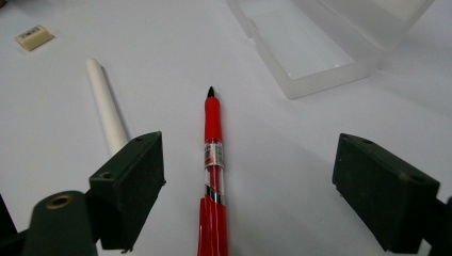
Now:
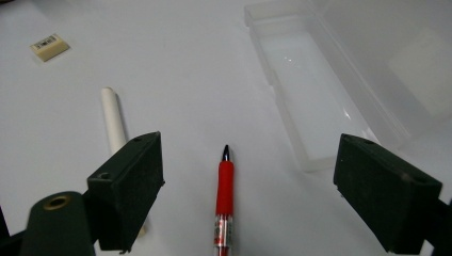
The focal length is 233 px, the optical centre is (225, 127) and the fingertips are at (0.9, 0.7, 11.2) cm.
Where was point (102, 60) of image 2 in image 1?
[86, 42]
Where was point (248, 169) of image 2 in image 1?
[235, 104]
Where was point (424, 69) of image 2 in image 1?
out of view
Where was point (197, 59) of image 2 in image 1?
[178, 27]
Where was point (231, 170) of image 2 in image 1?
[217, 105]
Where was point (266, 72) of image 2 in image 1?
[244, 27]
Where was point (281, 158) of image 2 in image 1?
[267, 92]
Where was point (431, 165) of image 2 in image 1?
[409, 81]
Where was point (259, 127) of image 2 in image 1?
[242, 71]
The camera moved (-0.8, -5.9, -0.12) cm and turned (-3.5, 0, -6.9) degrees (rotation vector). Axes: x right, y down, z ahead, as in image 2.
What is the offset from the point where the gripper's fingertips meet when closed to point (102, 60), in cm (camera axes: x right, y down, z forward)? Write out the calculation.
Same point in image 1: (86, 42)
Lens distortion: small
Corrected for the turn = (86, 42) rotated by (3.5, 0, 6.9) degrees = (95, 9)
Shift in y = 9 − 60 = -51 px
Pixels from centre = 9 − 127 = -118 px
Depth = (focal length × move down − pixels from centre × move ahead) / shift = (233 × (-5.9) − (-118) × (-0.12)) / (-51) = (-1374.7 − 14.16) / (-51) = -1388.86 / (-51) = 27.2 cm
Right of the camera = (x − centre x) × depth / focal length = (102 − 225) × 27.2 / 233 = -14.4 cm
Down from the camera = (y − centre y) × depth / focal length = (60 − 127) × 27.2 / 233 = -7.8 cm
From the fingertips = (right, down, depth) − fingertips = (-14.4, -7.8, 27.2) − (0.9, 0.7, 11.2) = (-15.3, -8.5, 16.0) cm
Would closing now pinch that exact spot? no
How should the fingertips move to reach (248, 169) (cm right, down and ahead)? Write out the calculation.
Same point in image 1: (235, 104)
Lens distortion: small
Corrected for the turn = (235, 104) rotated by (3.5, 0, 6.9) degrees = (239, 91)
Shift in y = 91 − 169 = -78 px
Pixels from centre = 91 − 127 = -36 px
Depth = (focal length × move down − pixels from centre × move ahead) / shift = (233 × (-5.9) − (-36) × (-0.12)) / (-78) = (-1374.7 − 4.32) / (-78) = -1379.02 / (-78) = 17.7 cm
Right of the camera = (x − centre x) × depth / focal length = (248 − 225) × 17.7 / 233 = 1.7 cm
Down from the camera = (y − centre y) × depth / focal length = (169 − 127) × 17.7 / 233 = 3.2 cm
From the fingertips = (right, down, depth) − fingertips = (1.7, 3.2, 17.7) − (0.9, 0.7, 11.2) = (0.8, 2.5, 6.5) cm
Would closing now pinch that exact spot? no
